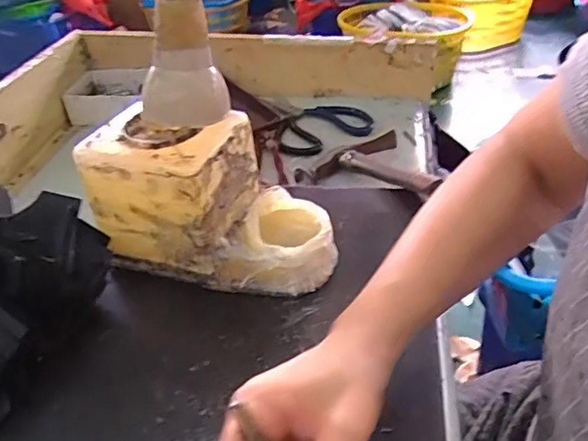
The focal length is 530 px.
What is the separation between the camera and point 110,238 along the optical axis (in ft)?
1.547

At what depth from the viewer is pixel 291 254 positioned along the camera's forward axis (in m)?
0.423

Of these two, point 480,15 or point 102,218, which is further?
point 480,15

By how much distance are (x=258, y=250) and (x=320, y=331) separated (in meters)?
0.081

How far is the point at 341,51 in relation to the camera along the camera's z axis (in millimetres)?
773

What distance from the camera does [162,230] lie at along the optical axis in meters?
0.439

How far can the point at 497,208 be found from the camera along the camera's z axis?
33.4 centimetres

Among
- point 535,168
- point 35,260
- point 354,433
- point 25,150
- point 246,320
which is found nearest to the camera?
point 354,433

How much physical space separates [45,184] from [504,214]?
58.7 centimetres

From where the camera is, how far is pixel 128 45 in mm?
833

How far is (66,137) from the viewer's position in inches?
30.51

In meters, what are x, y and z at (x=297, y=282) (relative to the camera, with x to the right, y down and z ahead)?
(0.003, 0.051, 0.436)

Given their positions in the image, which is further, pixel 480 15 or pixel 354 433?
pixel 480 15

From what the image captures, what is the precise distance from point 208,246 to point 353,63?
0.456 m

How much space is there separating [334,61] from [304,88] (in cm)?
7.1

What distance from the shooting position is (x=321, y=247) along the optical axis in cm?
42.9

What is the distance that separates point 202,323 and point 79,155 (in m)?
0.168

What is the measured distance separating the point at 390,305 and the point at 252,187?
0.714 ft

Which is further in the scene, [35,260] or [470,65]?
[470,65]

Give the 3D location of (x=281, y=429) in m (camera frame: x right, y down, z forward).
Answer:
(-0.006, 0.099, 0.252)

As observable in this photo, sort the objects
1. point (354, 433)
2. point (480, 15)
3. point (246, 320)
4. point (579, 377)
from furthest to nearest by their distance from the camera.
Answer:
point (480, 15), point (246, 320), point (354, 433), point (579, 377)

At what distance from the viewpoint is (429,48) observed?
2.468 feet

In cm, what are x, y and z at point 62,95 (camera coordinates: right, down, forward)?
(-34.2, -18.4, 78.9)
